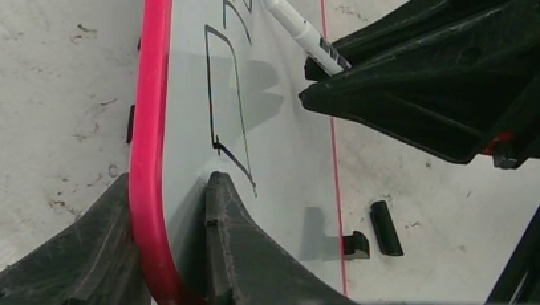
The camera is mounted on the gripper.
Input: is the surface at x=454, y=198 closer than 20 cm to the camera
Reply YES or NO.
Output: NO.
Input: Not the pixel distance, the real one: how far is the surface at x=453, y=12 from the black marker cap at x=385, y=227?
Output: 22.3 cm.
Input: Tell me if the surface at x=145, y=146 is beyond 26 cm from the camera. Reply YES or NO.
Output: NO.
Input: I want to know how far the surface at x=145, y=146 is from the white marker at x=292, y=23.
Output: 14.8 cm.
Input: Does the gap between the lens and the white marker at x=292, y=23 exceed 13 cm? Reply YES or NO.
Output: YES.
